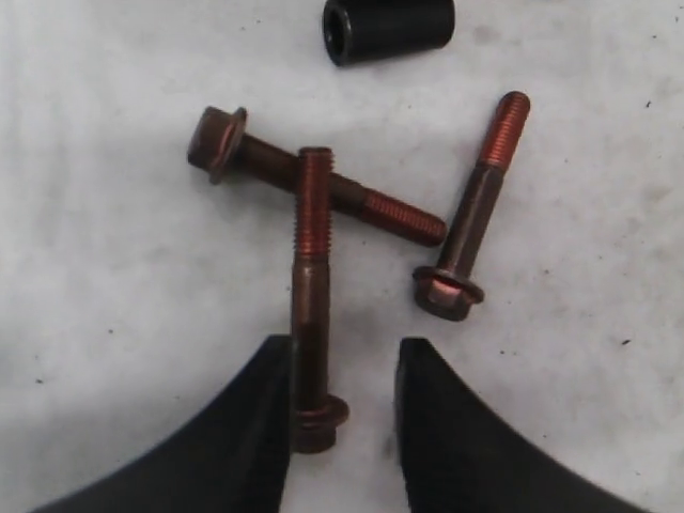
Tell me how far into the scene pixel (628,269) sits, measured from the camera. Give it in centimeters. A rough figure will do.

18

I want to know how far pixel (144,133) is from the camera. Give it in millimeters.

132

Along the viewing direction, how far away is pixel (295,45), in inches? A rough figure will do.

6

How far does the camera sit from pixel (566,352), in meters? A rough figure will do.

0.17

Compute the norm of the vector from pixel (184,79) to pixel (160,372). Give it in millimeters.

74

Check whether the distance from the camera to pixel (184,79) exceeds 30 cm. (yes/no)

No

